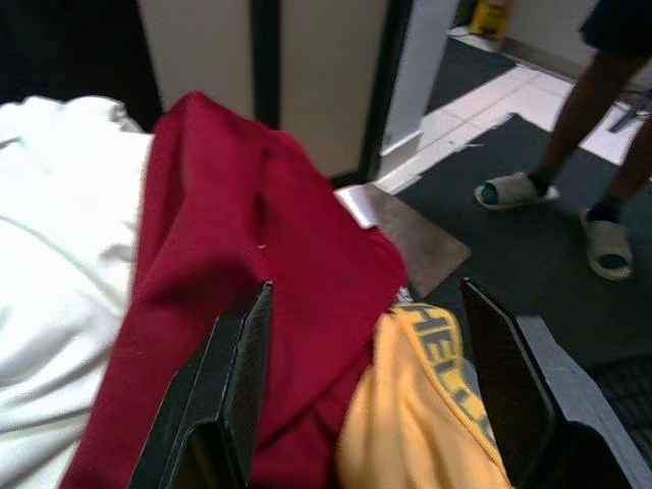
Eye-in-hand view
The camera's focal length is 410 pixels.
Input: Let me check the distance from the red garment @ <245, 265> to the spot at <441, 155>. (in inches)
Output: Approximately 48.5 in
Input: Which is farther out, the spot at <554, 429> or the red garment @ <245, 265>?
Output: The red garment @ <245, 265>
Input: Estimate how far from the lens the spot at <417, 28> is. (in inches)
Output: Approximately 36.8 in
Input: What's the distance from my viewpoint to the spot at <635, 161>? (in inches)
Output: Approximately 38.2 in
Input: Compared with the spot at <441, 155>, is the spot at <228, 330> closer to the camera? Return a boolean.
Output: True
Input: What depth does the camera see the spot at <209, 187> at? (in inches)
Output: Approximately 6.0 in
